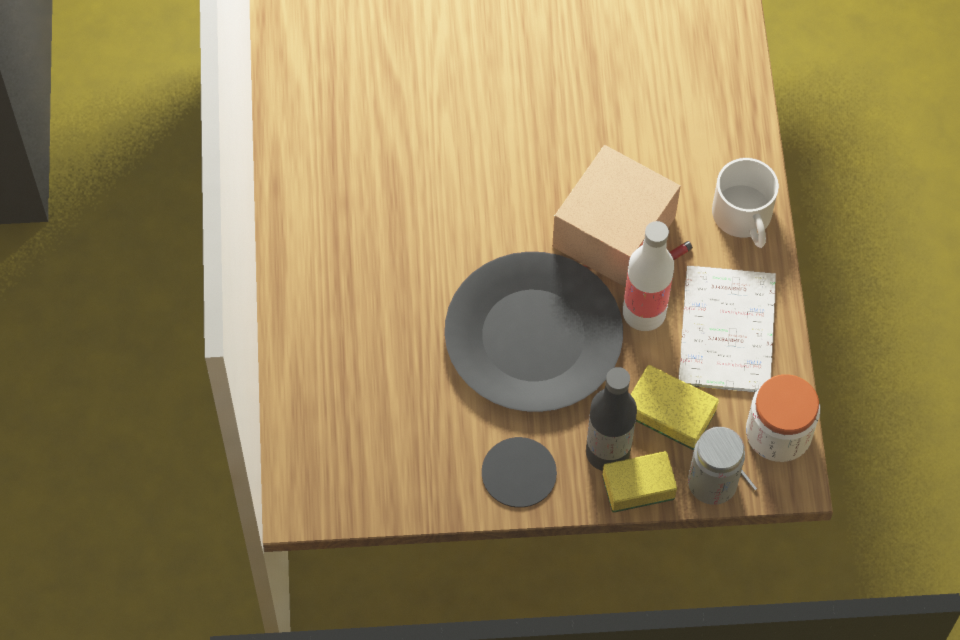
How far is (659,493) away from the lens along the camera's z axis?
3.15 metres

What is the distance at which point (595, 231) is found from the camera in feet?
10.70

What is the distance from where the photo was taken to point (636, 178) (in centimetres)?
329.9

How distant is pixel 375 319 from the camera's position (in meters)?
3.30

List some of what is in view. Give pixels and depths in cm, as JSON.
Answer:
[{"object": "box", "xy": [613, 213], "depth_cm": 327.4}, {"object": "jar", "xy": [783, 418], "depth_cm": 313.0}]

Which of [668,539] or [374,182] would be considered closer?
[374,182]

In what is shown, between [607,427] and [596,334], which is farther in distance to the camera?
[596,334]

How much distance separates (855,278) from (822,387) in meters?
0.21

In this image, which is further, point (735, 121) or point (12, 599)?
point (12, 599)

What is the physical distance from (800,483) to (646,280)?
0.34m

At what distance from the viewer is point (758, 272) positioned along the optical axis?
10.916 ft

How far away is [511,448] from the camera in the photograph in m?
3.21

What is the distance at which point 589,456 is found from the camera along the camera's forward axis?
10.477ft

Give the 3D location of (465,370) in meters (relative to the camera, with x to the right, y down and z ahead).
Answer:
(-0.020, 0.068, 3.249)

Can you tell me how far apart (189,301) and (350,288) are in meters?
0.75

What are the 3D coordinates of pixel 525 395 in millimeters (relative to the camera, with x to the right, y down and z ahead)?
(61, 102, 3238)

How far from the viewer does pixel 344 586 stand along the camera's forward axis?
3.79 m

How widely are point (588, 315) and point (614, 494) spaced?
28.1 cm
